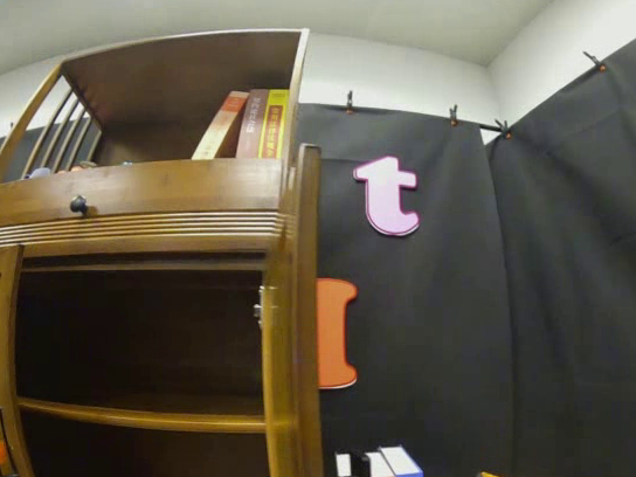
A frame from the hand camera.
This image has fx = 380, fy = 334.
Input: closer to camera: the spot at 530,251 or the spot at 302,153?
Output: spot at 302,153
Input: Verify: the spot at 184,170 has smaller depth from the camera than the spot at 514,205. Write 1 for yes and 0 for no.
Output: 1
Input: Given the spot at 103,209 and the spot at 479,315, return the one closer to the camera.
Output: spot at 103,209
Input: Give me the range from the camera to the spot at 262,268. Measure in cm. Digits only.
Output: 47.0
Input: I need the actual distance from the spot at 184,170 to the spot at 262,268, not the on-screen one. Measure in cm. Digits only.
Output: 19.9
